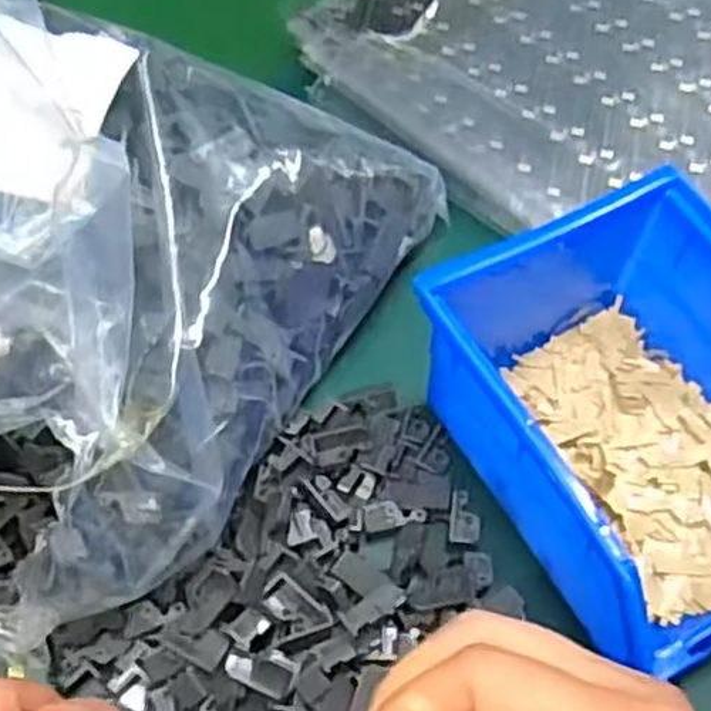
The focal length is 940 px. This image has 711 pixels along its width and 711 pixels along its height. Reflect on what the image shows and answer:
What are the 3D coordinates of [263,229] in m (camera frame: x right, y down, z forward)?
(-0.031, -0.041, 0.320)

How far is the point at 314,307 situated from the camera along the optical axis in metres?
0.337

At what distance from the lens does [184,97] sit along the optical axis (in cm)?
32.8

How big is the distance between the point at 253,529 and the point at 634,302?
6.81 inches

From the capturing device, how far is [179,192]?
32.2 cm

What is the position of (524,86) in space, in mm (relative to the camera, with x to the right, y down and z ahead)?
(74, -118, 430)

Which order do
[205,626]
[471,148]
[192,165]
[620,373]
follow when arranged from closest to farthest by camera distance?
[205,626] → [192,165] → [620,373] → [471,148]

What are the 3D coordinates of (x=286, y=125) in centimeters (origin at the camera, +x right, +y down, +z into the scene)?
(-2.5, -8.1, 34.4)

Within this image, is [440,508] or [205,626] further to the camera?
[440,508]

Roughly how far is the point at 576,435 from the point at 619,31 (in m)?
0.214

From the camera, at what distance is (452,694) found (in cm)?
18.7

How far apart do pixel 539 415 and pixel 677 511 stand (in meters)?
0.059

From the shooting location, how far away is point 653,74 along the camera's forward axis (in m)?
0.438

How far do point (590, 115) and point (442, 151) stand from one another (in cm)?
6.9

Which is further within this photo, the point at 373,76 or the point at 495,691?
the point at 373,76

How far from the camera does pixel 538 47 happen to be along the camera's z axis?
1.459ft

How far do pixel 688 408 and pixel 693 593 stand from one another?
0.229 feet

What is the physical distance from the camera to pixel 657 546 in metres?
0.319

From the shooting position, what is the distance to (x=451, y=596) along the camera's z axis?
11.98 inches

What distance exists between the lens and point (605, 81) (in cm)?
43.4

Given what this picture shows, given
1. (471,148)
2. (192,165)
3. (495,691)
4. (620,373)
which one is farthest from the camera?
(471,148)

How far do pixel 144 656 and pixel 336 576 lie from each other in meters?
0.067

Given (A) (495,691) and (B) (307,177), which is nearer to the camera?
(A) (495,691)
